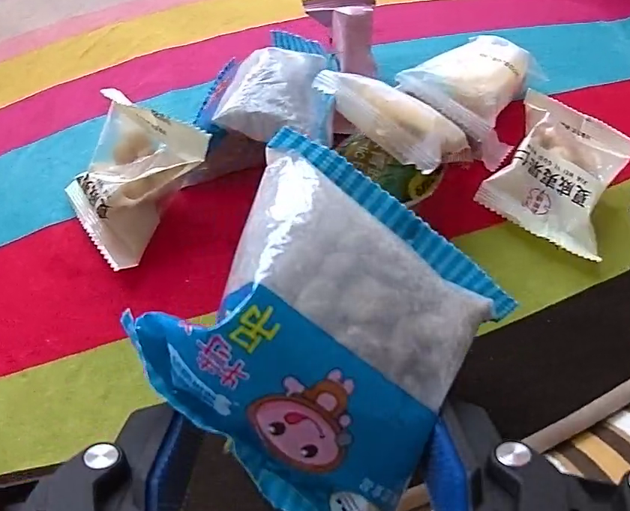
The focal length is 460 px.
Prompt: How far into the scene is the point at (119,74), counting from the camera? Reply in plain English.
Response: The camera sees the point at (119,74) at a depth of 0.244 metres.

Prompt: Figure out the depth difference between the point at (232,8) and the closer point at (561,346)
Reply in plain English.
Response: The distance from the camera to the point at (232,8) minus the distance to the point at (561,346) comes out to 0.105 metres.

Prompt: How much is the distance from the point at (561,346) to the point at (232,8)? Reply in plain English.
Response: The point at (561,346) and the point at (232,8) are 0.276 metres apart.

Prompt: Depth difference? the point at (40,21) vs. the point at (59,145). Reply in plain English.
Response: Measured from the camera, the point at (40,21) sits behind the point at (59,145) by 0.041 metres.

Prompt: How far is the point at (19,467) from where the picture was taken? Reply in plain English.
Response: In camera coordinates, the point at (19,467) has a depth of 0.145 metres.

